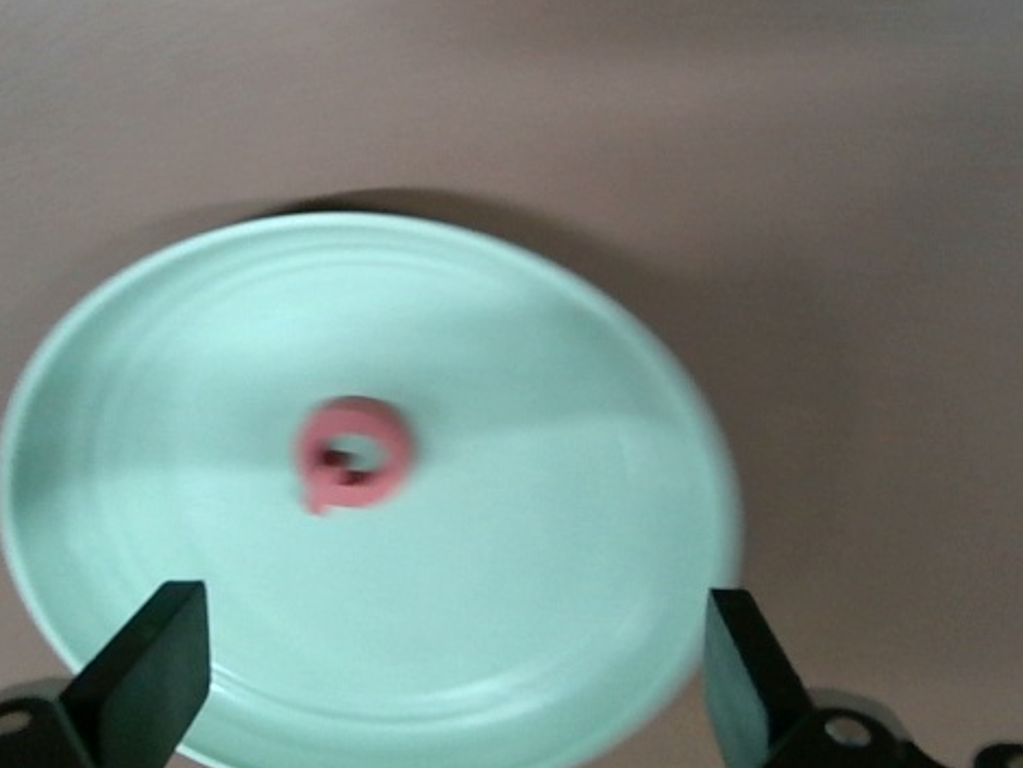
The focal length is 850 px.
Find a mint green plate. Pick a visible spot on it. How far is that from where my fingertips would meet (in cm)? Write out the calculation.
Where the fingertips would meet: at (458, 630), depth ≈ 16.4 cm
Mint green plate: at (449, 640), depth ≈ 27.2 cm
Forward = object depth - fingertip depth = 27.2 - 16.4 = 10.8 cm
Right of the fingertips ≈ -1.0 cm
Down from the fingertips ≈ 4.4 cm
Total distance = √(forward² + right² + down²) = √(10.8² + (-1.0)² + 4.4²) = 11.7 cm
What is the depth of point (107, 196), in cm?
21.9
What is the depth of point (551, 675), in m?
0.271
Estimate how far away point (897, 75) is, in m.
0.206
